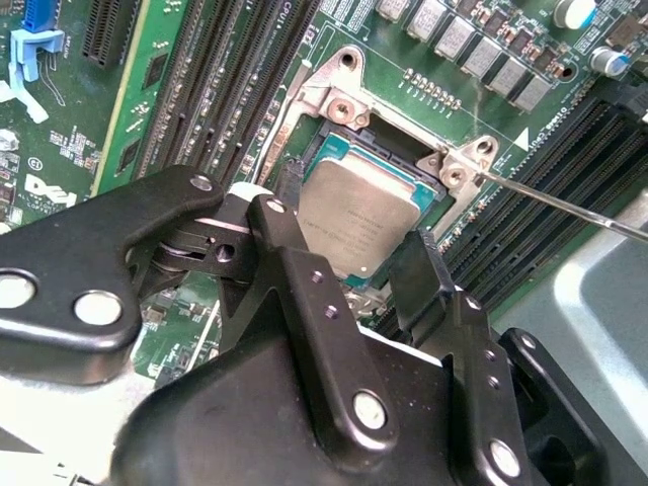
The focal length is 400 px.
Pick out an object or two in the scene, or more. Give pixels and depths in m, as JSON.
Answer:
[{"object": "cpu", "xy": [349, 197], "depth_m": 0.142}]

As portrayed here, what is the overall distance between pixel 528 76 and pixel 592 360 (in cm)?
10.1

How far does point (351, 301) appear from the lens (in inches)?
6.83

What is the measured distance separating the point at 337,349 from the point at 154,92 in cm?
10.0

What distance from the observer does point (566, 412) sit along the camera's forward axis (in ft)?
0.304

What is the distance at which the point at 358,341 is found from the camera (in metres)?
0.072

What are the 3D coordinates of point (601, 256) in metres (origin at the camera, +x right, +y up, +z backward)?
(0.112, -0.007, -0.159)

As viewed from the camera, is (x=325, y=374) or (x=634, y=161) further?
(x=634, y=161)

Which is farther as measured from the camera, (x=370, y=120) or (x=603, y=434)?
(x=370, y=120)

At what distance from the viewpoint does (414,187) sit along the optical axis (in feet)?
0.469

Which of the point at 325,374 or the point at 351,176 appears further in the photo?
the point at 351,176

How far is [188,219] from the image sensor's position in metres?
0.092

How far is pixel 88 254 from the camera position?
65mm

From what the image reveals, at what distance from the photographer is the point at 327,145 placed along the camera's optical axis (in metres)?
0.135

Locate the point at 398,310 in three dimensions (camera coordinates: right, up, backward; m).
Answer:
(0.025, -0.024, -0.135)

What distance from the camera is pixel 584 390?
13.8cm

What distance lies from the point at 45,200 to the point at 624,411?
8.57 inches

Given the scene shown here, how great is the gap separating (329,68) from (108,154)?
0.070 meters
